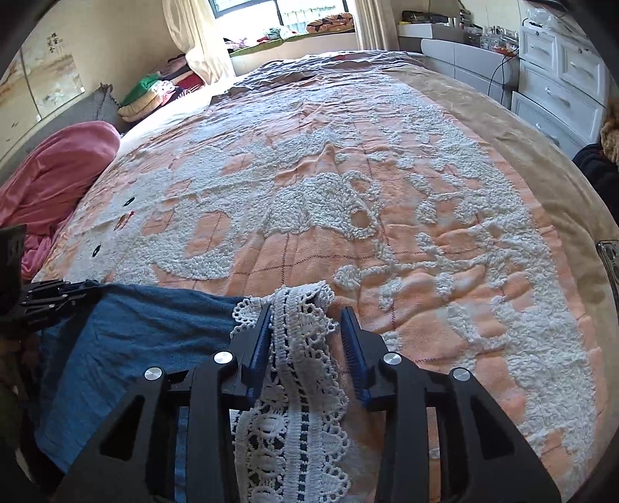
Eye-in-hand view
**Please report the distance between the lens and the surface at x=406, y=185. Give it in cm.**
17.8 centimeters.

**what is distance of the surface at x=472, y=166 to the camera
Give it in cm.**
17.6 centimeters.

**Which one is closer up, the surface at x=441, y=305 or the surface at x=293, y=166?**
The surface at x=441, y=305.

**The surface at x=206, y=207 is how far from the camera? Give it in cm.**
23.6 centimeters.

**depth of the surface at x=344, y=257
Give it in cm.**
15.0 centimeters.

